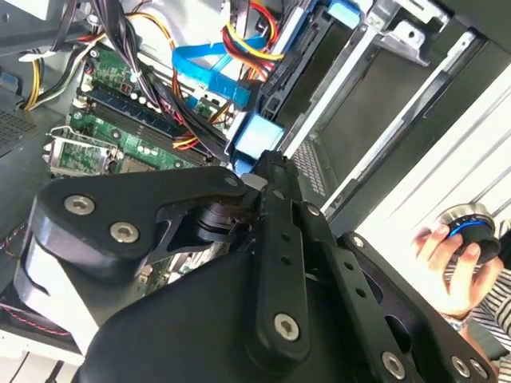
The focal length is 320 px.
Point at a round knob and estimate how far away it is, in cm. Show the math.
Pixel: (471, 227)
Edge pixels: (457, 204), (486, 261)
Size in pixels = sqrt((486 - 457)**2 + (261 - 204)**2) = 64 px
Real size ~ 7.6 cm
Distance = focal length * real size / size in pixels = 320 * 7.6 / 64 = 38.0 cm
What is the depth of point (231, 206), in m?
0.108
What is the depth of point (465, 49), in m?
0.159
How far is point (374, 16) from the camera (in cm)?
16.7
